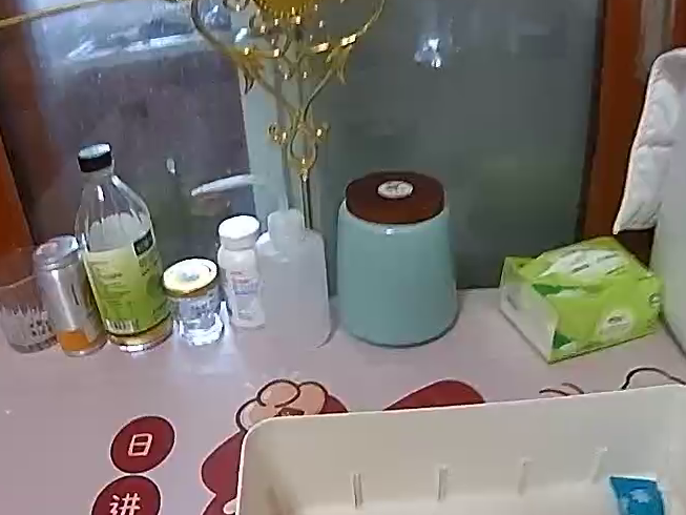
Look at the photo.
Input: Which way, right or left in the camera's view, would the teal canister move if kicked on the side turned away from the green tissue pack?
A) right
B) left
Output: A
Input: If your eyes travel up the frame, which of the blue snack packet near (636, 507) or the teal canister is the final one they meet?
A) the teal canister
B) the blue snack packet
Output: A
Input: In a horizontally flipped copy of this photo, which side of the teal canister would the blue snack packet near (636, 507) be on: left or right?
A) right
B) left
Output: B
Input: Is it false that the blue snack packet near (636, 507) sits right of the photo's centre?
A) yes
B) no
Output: B
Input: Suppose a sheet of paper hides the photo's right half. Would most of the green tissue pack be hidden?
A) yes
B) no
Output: A
